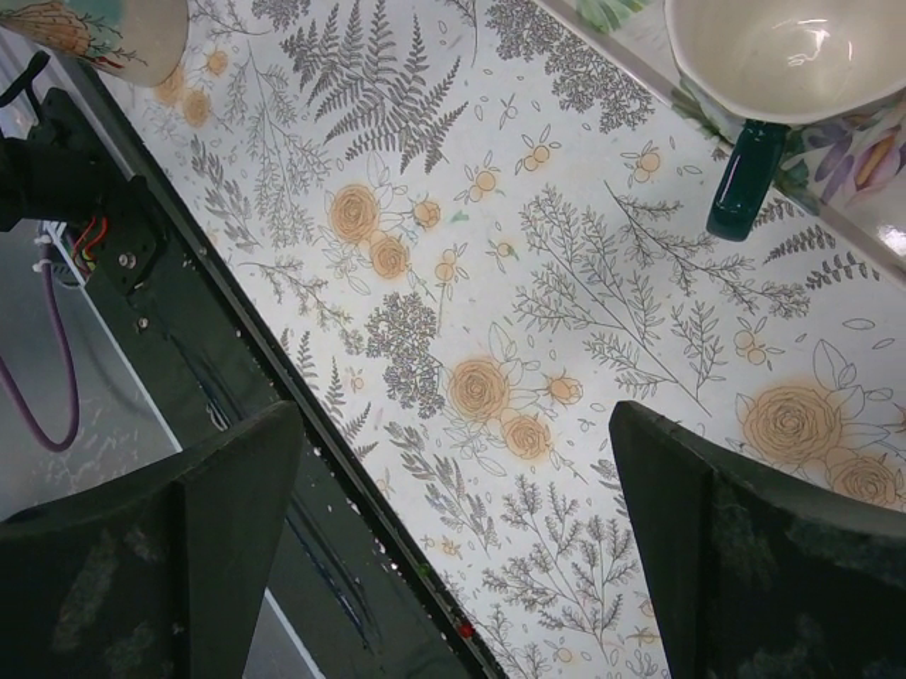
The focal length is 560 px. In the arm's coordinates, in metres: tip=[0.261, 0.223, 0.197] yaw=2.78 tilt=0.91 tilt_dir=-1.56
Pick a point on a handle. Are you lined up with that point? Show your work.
Handle: pixel (753, 163)
Going straight down, the gripper lands at: (594, 365)
Offset right in the picture ~ 0.075 m
Offset up in the picture ~ 0.079 m
Picture right, in the arm's axes = (cos(yaw), sin(yaw)) = (cos(2.78), sin(2.78)) = (-0.935, 0.354)
Picture up, in the arm's axes = (-sin(yaw), cos(yaw)) = (-0.354, -0.935)
Move = offset right * picture right + offset up * picture up = 0.075 * (-0.935, 0.354) + 0.079 * (-0.354, -0.935) = (-0.098, -0.047) m
New position = tip + move = (0.261, 0.223) + (-0.098, -0.047) = (0.163, 0.176) m
Length of the move = sqrt((-0.098)**2 + (-0.047)**2) = 0.109 m
Lined up (within 0.02 m)? 0.109 >= 0.02, so no
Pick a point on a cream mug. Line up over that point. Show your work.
Cream mug: pixel (772, 67)
Going straight down, the gripper lands at: (594, 365)
Offset right in the picture ~ 0.087 m
Offset up in the picture ~ 0.146 m
Picture right, in the arm's axes = (cos(yaw), sin(yaw)) = (cos(2.78), sin(2.78)) = (-0.935, 0.354)
Picture up, in the arm's axes = (-sin(yaw), cos(yaw)) = (-0.354, -0.935)
Move = offset right * picture right + offset up * picture up = 0.087 * (-0.935, 0.354) + 0.146 * (-0.354, -0.935) = (-0.133, -0.106) m
New position = tip + move = (0.261, 0.223) + (-0.133, -0.106) = (0.128, 0.117) m
Length of the move = sqrt((-0.133)**2 + (-0.106)**2) = 0.170 m
Already lined up (within 0.02 m)? 0.170 >= 0.02, so no
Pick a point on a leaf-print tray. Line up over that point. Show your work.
Leaf-print tray: pixel (844, 163)
Going straight down, the gripper lands at: (594, 365)
Offset right in the picture ~ 0.117 m
Offset up in the picture ~ 0.099 m
Picture right, in the arm's axes = (cos(yaw), sin(yaw)) = (cos(2.78), sin(2.78)) = (-0.935, 0.354)
Picture up, in the arm's axes = (-sin(yaw), cos(yaw)) = (-0.354, -0.935)
Move = offset right * picture right + offset up * picture up = 0.117 * (-0.935, 0.354) + 0.099 * (-0.354, -0.935) = (-0.144, -0.051) m
New position = tip + move = (0.261, 0.223) + (-0.144, -0.051) = (0.117, 0.172) m
Length of the move = sqrt((-0.144)**2 + (-0.051)**2) = 0.153 m
Already lined up (within 0.02 m)? 0.153 >= 0.02, so no
